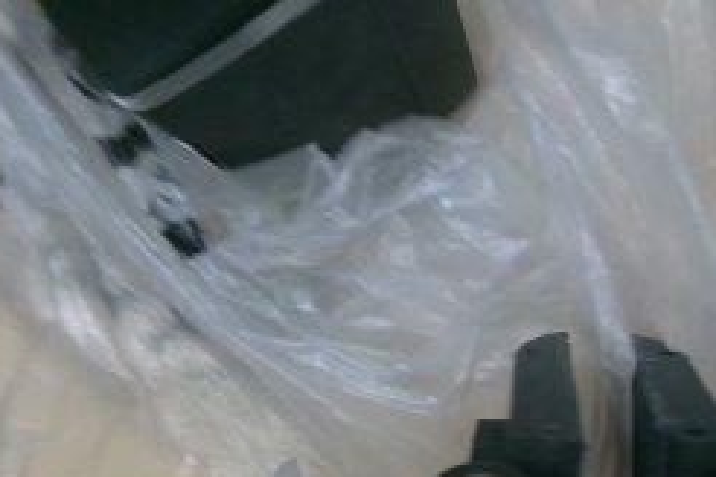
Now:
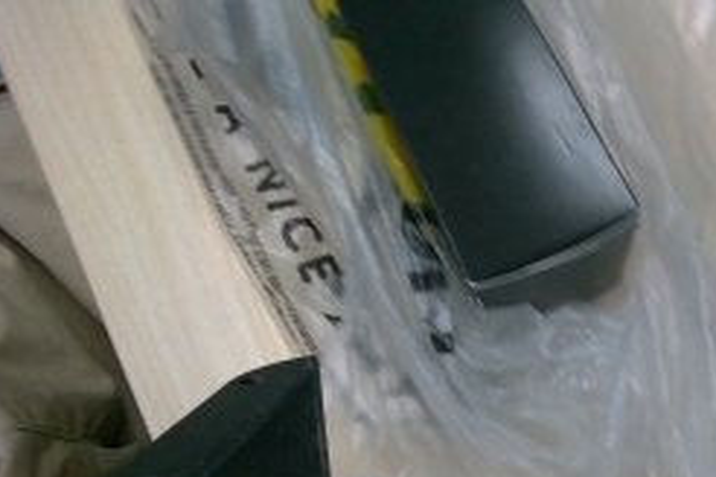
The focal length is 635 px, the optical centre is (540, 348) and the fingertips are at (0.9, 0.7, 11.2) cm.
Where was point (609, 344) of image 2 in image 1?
[456, 171]
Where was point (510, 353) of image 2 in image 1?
[300, 233]
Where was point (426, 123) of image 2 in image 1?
out of view
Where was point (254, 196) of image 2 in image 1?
out of view
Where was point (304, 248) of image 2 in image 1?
out of view
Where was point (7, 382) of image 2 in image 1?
out of view
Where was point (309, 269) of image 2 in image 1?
out of view
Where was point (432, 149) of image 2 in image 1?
out of view
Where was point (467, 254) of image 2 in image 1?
[98, 53]
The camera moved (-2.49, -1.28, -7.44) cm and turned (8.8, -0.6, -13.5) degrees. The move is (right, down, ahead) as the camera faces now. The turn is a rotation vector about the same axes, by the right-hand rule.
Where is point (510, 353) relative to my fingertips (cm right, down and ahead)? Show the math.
Match in image 1: (300, 233)
Lens distortion: small
Without the rotation = (300, 233) rotated by (-8.8, 0.6, 13.5) degrees = (334, 281)
Shift in x = 334 - 510 = -176 px
Pixels from centre = 334 - 540 = -206 px
Depth = (focal length × move right - pixels from centre × move ahead) / shift = (635 × (-2.49) - (-206) × (-7.44)) / (-176) = (-1581.15 - 1532.64) / (-176) = -3113.79 / (-176) = 17.7 cm
Right of the camera = (x - centre x) × depth / focal length = (510 - 540) × 17.7 / 635 = -0.8 cm
Down from the camera = (y - centre y) × depth / focal length = (353 - 348) × 17.7 / 635 = 0.1 cm
From the fingertips = (right, down, depth) - fingertips = (-0.8, 0.1, 17.7) - (0.9, 0.7, 11.2) = (-1.7, -0.6, 6.5) cm
If I closed now, would that point be between the fingertips? no
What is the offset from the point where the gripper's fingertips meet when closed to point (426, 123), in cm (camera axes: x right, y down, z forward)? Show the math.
Match in image 1: out of view, so can't triangulate
Depth by eye ≈ 16.7 cm
Right of the camera = (x - centre x) × depth / focal length = (426 - 540) × 16.7 / 635 = -3.0 cm
Down from the camera = (y - centre y) × depth / focal length = (123 - 348) × 16.7 / 635 = -5.9 cm
From the fingertips = (right, down, depth) - fingertips = (-3.0, -5.9, 16.7) - (0.9, 0.7, 11.2) = (-3.9, -6.6, 5.5) cm
If I closed now, would that point be between the fingertips? no
